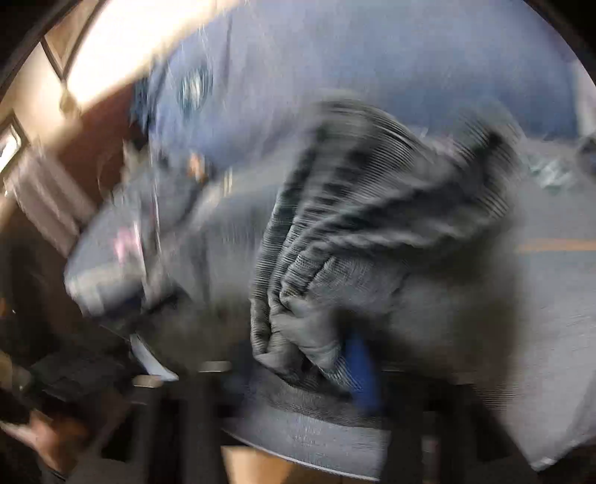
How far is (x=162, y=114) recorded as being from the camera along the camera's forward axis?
476mm

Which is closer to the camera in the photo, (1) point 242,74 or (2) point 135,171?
(1) point 242,74

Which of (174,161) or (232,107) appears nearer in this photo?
(232,107)

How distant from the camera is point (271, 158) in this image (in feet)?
1.488

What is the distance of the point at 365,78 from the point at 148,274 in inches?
21.28

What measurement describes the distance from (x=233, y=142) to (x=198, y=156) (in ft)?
0.419

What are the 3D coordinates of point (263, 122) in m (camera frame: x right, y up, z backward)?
(-0.079, 0.294, -0.419)

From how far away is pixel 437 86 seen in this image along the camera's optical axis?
0.250 meters

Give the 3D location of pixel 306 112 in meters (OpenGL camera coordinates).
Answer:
(0.011, 0.287, -0.378)

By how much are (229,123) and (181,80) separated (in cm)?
21.9

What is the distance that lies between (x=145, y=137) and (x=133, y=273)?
0.516 metres

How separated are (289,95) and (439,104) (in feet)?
0.929

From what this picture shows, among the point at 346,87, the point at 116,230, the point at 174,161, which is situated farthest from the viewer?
the point at 174,161

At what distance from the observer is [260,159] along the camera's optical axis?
481 mm

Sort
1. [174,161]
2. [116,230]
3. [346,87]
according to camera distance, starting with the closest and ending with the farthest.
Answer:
[346,87] < [116,230] < [174,161]

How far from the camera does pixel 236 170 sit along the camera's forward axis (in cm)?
51.2

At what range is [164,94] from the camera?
43.5cm

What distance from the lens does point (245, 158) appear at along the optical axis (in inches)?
19.40

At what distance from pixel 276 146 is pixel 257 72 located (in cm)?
17.9

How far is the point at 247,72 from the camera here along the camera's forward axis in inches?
13.84

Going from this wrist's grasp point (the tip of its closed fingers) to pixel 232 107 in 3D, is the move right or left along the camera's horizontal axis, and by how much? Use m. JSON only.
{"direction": "left", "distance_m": 0.153}

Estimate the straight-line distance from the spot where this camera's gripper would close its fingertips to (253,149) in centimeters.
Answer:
46.0

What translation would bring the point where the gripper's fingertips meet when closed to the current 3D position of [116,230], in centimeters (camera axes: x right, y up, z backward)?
(-43.1, 10.7, -27.4)

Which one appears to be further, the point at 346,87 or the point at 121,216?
the point at 121,216

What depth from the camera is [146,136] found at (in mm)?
548

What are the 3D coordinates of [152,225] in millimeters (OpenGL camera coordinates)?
(-324, 78, -422)
